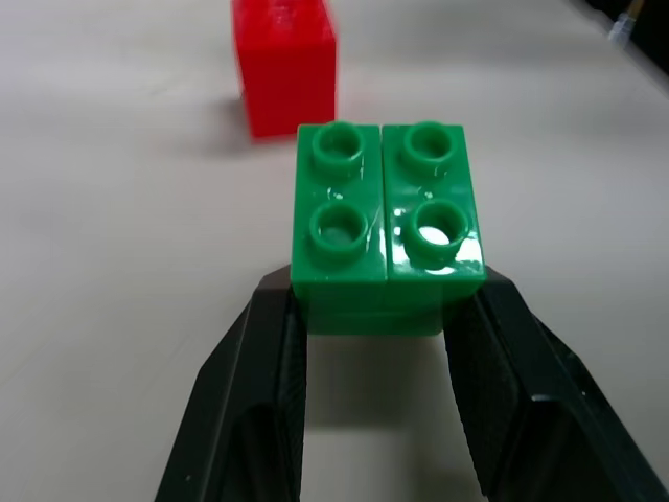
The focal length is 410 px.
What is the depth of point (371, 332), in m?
0.09
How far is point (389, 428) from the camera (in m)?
0.09
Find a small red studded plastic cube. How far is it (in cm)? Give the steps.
Pixel: (284, 37)
Opposite edges: (239, 70), (336, 59)
Size in pixels = sqrt((336 - 239)^2 + (70 - 59)^2) = 98 px
Physical size ≈ 3.0 cm
Depth = focal length * physical size / size in pixels = 410 * 3.0 / 98 = 12.6 cm
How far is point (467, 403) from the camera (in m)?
0.08
